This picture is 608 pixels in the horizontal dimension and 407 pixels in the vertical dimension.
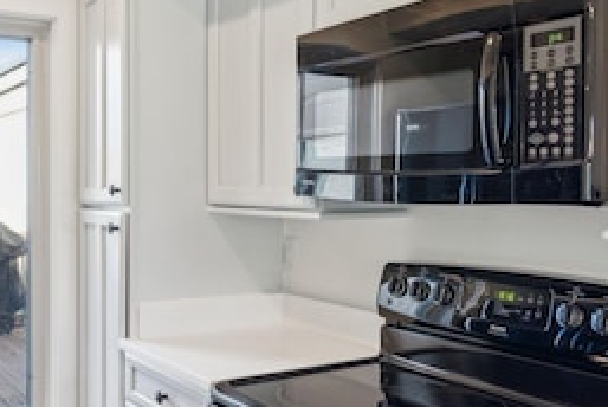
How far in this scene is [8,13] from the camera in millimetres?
2412

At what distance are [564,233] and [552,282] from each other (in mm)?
144

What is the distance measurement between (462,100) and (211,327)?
1.24 metres

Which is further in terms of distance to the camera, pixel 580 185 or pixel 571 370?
pixel 571 370

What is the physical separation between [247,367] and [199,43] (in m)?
1.12

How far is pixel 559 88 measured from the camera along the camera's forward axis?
145 cm

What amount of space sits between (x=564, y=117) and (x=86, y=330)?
5.89 ft

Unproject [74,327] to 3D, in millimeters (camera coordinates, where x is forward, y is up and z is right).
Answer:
(2593, -469, -868)

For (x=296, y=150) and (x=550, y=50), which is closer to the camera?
(x=550, y=50)

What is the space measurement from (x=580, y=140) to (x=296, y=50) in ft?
2.90

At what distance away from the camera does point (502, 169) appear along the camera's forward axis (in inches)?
59.9

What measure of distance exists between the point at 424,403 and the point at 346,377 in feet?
0.76

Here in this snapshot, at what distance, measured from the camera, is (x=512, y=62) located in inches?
59.6

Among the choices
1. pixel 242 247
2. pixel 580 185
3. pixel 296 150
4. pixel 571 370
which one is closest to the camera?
pixel 580 185

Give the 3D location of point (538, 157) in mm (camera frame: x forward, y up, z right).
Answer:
(1470, 88, 424)

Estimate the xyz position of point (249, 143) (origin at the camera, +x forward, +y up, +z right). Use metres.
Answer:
(2.28, 0.19, -0.18)

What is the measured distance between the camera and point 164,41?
2.34 meters

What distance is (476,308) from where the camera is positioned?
189 cm

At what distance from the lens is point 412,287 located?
2.04 m

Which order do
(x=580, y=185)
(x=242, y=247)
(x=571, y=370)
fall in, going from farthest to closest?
(x=242, y=247) > (x=571, y=370) > (x=580, y=185)

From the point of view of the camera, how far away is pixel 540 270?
74.5 inches

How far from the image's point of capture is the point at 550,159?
1453 mm

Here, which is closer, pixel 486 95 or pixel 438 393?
pixel 486 95
